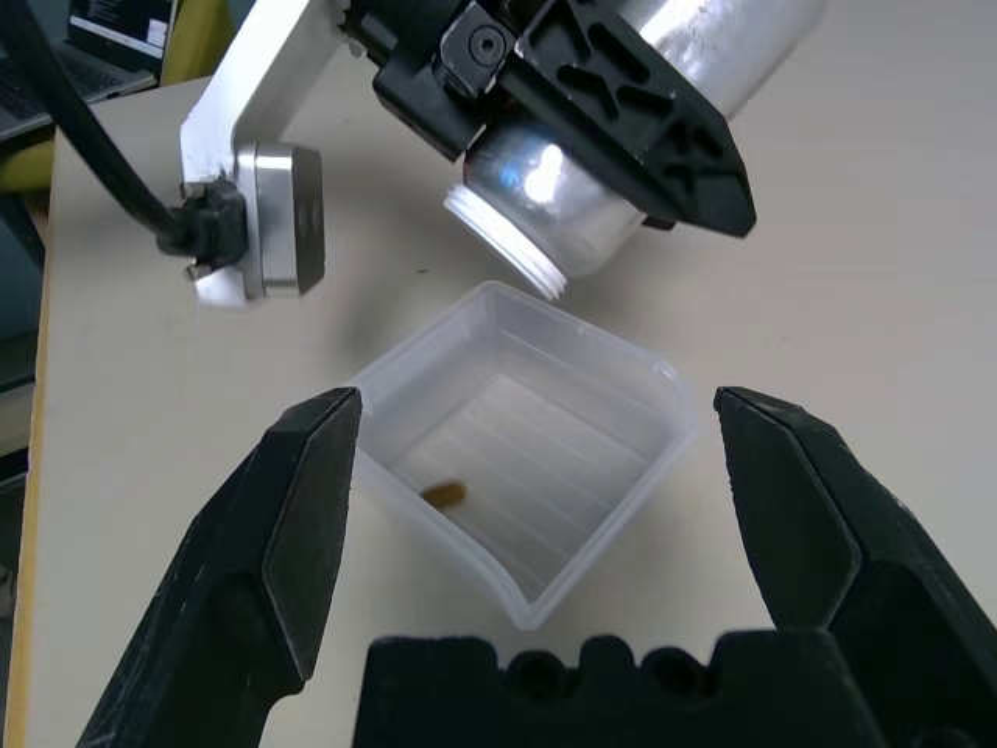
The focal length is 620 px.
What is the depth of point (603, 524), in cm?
21.3
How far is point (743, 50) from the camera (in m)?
0.172
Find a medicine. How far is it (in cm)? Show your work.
Position in the image: (444, 494)
Opposite edges: (426, 501), (464, 488)
Apparent size = √((464 - 426)² + (501 - 488)²) = 40 px
Physical size ≈ 1.6 cm
Distance from the camera = focal length × physical size / apparent size = 620 × 1.6 / 40 = 24.8 cm
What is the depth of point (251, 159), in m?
0.174
